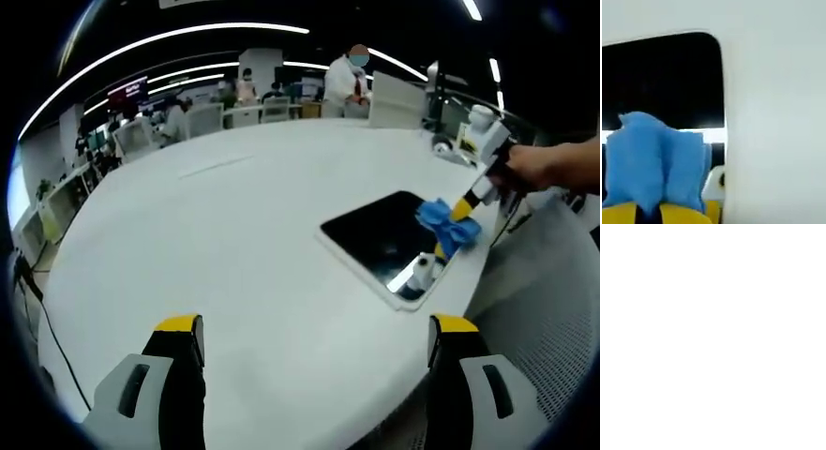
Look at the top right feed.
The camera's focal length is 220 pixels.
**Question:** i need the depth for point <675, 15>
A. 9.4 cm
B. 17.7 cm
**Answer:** B.

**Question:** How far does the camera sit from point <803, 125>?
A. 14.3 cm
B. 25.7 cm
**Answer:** A.

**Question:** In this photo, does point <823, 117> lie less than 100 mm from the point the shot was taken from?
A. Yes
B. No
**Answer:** B.

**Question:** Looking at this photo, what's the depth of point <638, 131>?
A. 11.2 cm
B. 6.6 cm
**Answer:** A.

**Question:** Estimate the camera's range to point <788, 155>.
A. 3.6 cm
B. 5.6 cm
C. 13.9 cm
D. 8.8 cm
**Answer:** C.

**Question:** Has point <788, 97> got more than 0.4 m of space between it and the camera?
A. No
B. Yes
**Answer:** A.

